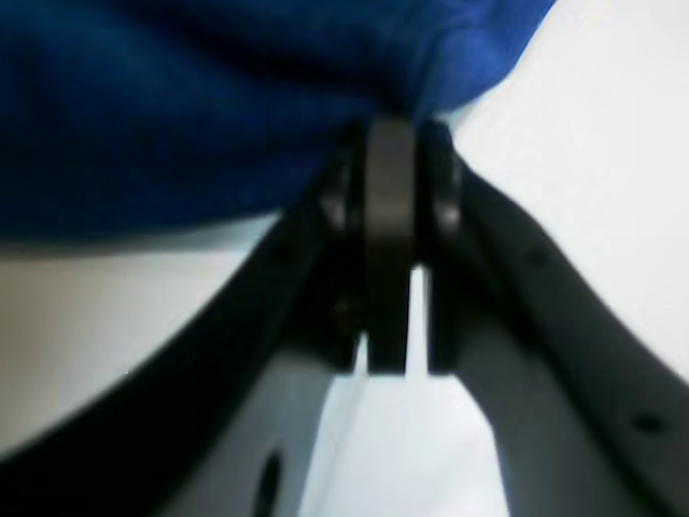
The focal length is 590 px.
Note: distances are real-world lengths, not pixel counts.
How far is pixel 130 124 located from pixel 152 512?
0.468ft

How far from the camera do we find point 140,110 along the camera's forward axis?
171 millimetres

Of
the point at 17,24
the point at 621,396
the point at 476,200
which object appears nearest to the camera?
the point at 621,396

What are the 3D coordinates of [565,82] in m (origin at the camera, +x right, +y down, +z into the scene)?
(0.080, -0.063, 0.201)

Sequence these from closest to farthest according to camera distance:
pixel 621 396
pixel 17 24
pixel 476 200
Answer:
pixel 621 396 < pixel 476 200 < pixel 17 24

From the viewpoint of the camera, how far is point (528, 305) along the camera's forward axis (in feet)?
0.229

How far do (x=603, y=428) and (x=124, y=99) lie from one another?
0.157 metres

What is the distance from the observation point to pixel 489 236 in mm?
82

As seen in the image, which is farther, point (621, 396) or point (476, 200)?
point (476, 200)

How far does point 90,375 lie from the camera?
209 mm

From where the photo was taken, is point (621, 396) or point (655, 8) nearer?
point (621, 396)

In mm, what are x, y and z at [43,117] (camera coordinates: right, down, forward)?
(-85, -41, 175)

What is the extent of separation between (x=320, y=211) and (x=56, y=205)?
0.125 meters

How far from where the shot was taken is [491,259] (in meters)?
0.080

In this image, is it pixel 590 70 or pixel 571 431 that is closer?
pixel 571 431

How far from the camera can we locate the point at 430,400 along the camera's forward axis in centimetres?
21.0

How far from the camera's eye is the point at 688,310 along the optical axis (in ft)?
0.686

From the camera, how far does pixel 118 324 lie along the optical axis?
207mm

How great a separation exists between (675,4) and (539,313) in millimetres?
191

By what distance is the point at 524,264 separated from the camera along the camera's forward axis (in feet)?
0.251

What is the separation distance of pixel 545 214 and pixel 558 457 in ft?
0.508

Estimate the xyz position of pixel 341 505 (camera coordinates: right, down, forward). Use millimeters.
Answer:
(0, 85, 212)
